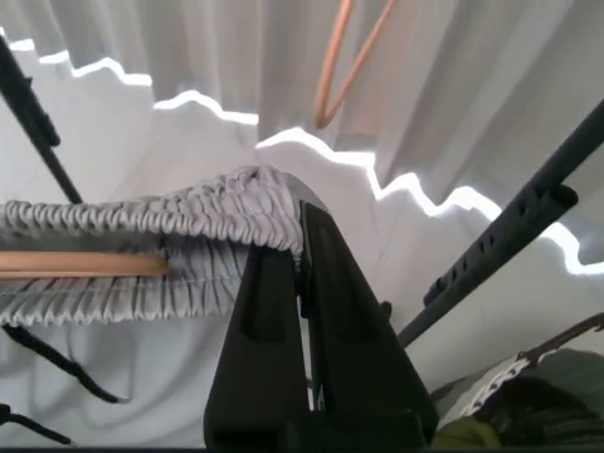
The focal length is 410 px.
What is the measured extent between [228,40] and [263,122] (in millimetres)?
271

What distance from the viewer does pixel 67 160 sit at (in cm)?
124.4

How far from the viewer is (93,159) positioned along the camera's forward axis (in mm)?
1257

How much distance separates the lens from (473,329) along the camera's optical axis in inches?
43.40

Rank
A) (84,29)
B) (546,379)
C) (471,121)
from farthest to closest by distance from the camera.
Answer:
(84,29) > (471,121) > (546,379)

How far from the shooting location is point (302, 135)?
4.484ft

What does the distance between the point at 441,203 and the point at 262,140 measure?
601mm

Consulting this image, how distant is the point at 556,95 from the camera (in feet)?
3.107

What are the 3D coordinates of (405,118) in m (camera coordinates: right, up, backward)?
(0.268, 0.283, -1.099)

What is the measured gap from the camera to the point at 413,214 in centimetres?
127.4

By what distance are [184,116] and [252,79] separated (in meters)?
0.299

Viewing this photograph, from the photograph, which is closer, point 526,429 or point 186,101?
point 526,429

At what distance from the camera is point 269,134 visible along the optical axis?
4.468 feet

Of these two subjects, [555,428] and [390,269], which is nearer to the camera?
[555,428]

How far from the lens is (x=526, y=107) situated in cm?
98.6

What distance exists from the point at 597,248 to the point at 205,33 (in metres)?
1.277

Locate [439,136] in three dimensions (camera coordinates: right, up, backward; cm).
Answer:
(36.4, 24.1, -113.0)

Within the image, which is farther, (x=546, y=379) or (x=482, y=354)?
(x=482, y=354)

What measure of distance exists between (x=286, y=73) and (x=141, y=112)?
555 mm

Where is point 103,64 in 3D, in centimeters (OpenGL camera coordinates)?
(-75.1, 61.4, -145.8)

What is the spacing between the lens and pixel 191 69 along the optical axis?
4.383ft

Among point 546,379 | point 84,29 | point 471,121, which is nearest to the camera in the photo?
point 546,379

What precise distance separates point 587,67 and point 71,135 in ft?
4.680
